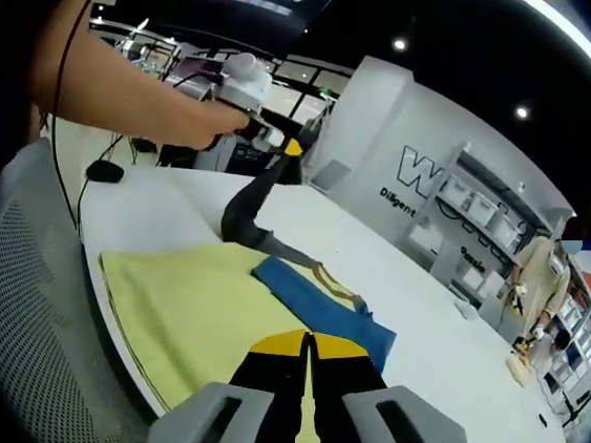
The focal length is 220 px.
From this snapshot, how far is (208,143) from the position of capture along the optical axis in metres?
0.26

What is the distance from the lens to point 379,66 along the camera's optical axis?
226.0cm

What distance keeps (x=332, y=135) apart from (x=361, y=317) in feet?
8.48

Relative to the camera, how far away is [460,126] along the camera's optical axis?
203.8cm

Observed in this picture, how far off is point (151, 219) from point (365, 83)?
2.95 metres

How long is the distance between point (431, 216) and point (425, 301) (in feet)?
6.89

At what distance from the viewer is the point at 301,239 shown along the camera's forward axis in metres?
0.60

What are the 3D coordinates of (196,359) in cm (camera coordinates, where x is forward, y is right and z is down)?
(18.7, -10.7, 14.6)

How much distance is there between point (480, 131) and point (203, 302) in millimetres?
3207

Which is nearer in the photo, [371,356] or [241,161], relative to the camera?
[371,356]

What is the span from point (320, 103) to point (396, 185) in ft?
6.62

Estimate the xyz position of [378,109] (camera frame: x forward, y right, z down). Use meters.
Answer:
(2.340, 1.002, -1.385)

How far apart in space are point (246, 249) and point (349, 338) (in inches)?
9.90

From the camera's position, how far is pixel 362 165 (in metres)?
2.72

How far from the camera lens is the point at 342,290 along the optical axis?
1.500ft

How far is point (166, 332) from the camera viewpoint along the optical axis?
0.19 m

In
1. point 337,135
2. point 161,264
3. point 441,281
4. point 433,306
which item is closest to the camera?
point 161,264

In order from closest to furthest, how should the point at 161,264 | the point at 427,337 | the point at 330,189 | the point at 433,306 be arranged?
the point at 161,264 < the point at 427,337 < the point at 433,306 < the point at 330,189

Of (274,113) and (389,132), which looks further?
(274,113)

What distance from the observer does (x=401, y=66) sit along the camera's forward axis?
83.43 inches

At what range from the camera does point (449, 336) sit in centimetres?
49.4

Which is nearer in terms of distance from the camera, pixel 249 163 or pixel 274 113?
pixel 249 163

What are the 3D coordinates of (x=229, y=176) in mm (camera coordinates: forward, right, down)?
(762, -238, -161)
